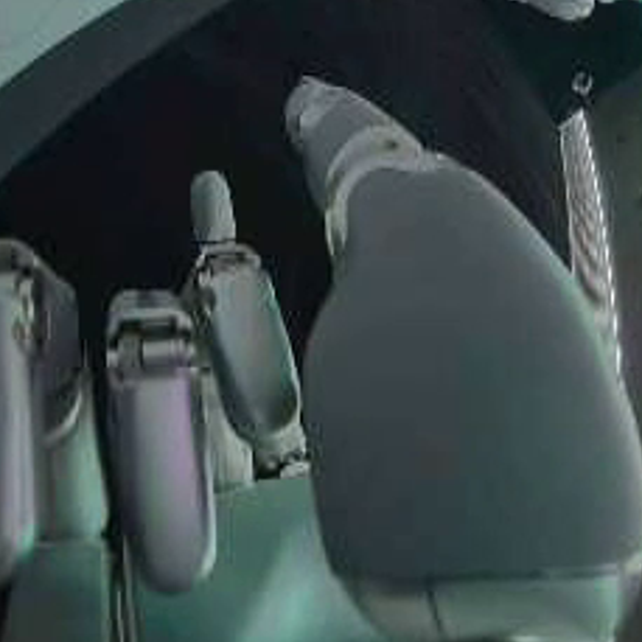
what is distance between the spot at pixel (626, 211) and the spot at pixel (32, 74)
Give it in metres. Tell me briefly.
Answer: About 2.399 meters, straight-line.
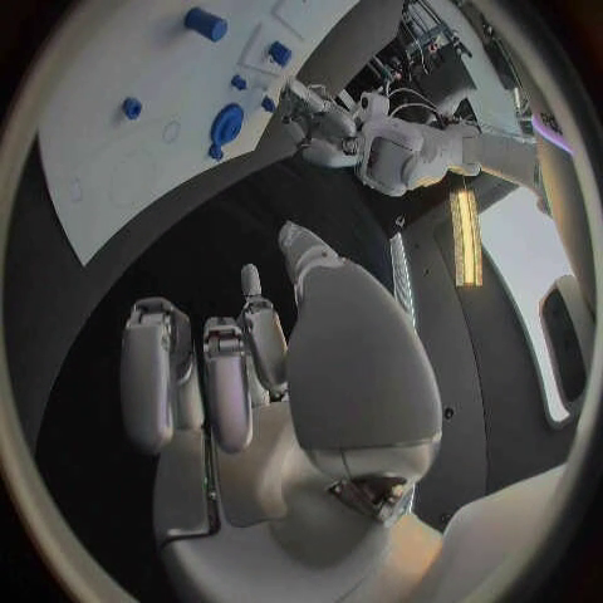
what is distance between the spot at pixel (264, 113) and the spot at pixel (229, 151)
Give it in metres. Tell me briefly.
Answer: About 0.096 meters, straight-line.
